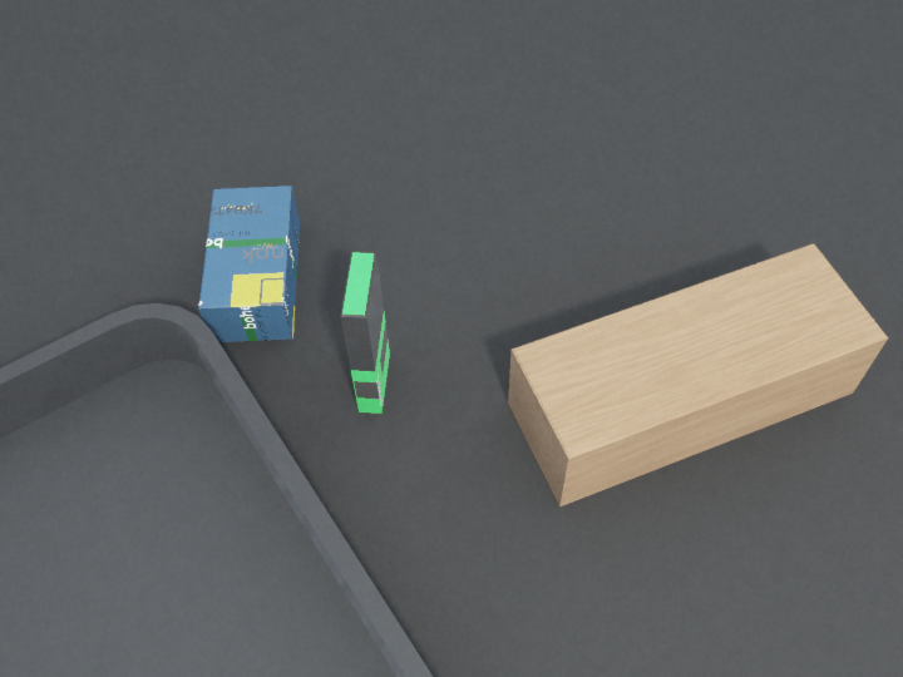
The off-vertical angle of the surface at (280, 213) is 90°.
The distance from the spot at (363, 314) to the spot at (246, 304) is 80 millimeters.
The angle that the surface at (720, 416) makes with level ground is 90°.
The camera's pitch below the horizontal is 56°.
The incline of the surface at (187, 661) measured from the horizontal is 0°.
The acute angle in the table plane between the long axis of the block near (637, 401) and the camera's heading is 70°.
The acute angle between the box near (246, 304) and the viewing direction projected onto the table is 1°.
